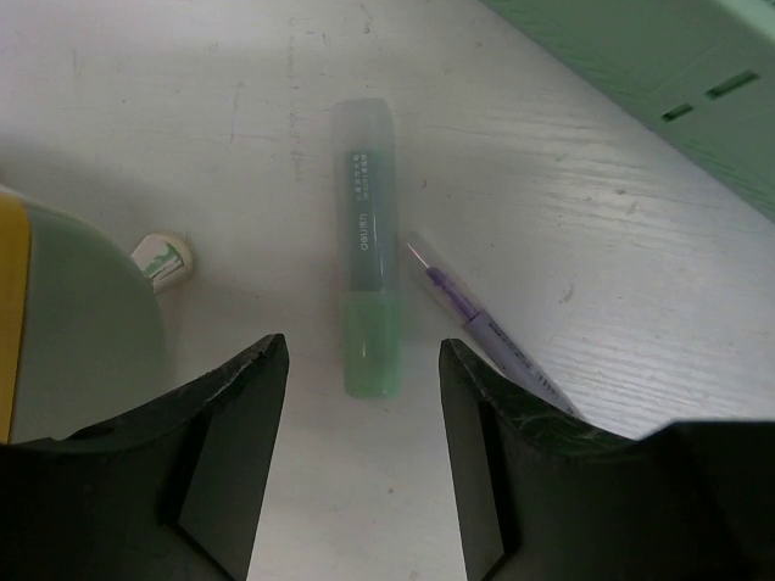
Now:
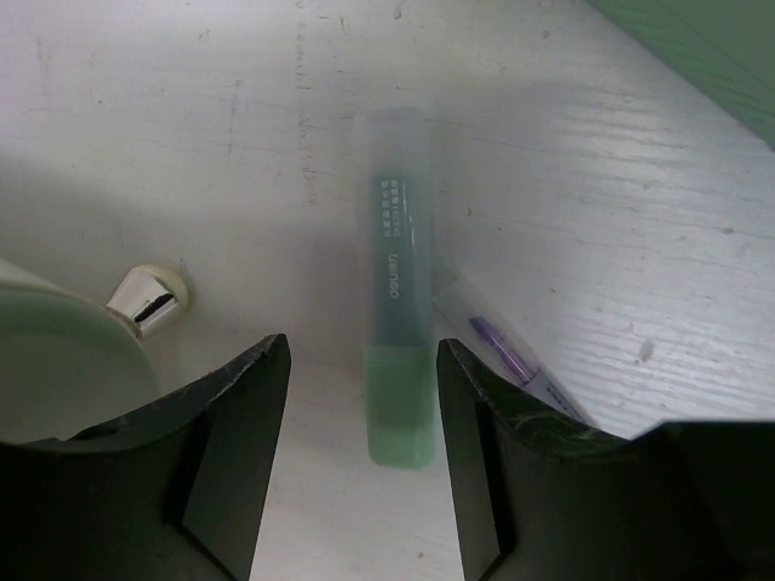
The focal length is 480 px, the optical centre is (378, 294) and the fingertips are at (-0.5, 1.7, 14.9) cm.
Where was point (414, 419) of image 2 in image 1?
[384, 356]
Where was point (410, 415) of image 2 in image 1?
[379, 353]
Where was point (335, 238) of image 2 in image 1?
[317, 206]
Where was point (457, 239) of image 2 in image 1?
[415, 204]
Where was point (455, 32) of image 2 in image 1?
[410, 43]
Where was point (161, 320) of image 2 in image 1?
[170, 279]
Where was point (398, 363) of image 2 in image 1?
[369, 305]
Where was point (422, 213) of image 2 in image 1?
[386, 183]
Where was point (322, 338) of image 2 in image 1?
[305, 291]
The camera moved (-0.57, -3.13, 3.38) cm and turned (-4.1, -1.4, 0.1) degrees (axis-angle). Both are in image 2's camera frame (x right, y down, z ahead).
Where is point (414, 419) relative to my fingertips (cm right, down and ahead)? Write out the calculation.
In image 1: (384, 356)
Lens distortion: small
Without the rotation = (384, 356) rotated by (4.1, 1.4, -0.1) degrees = (396, 321)
Shift in y = 321 − 419 = -98 px
Pixels from centre = 321 − 294 = 27 px
Depth = (focal length × move down − pixels from centre × move ahead) / shift = (480 × (-3.13) − 27 × 3.38) / (-98) = (-1502.4 − 91.26) / (-98) = -1593.66 / (-98) = 16.3 cm
Right of the camera = (x − centre x) × depth / focal length = (414 − 378) × 16.3 / 480 = 1.2 cm
Down from the camera = (y − centre y) × depth / focal length = (419 − 294) × 16.3 / 480 = 4.2 cm
Offset = (right, down, depth) − fingertips = (1.2, 4.2, 16.3) − (-0.5, 1.7, 14.9) = (1.7, 2.5, 1.4) cm
Would the fingertips close on that exact spot? no
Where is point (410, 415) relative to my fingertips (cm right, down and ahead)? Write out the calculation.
In image 1: (379, 353)
Lens distortion: small
Without the rotation = (379, 353) rotated by (4.1, 1.4, -0.1) degrees = (391, 318)
Shift in y = 318 − 415 = -97 px
Pixels from centre = 318 − 294 = 24 px
Depth = (focal length × move down − pixels from centre × move ahead) / shift = (480 × (-3.13) − 24 × 3.38) / (-97) = (-1502.4 − 81.12) / (-97) = -1583.52 / (-97) = 16.3 cm
Right of the camera = (x − centre x) × depth / focal length = (410 − 378) × 16.3 / 480 = 1.1 cm
Down from the camera = (y − centre y) × depth / focal length = (415 − 294) × 16.3 / 480 = 4.1 cm
Offset = (right, down, depth) − fingertips = (1.1, 4.1, 16.3) − (-0.5, 1.7, 14.9) = (1.6, 2.4, 1.4) cm
Would the fingertips close on that exact spot? no
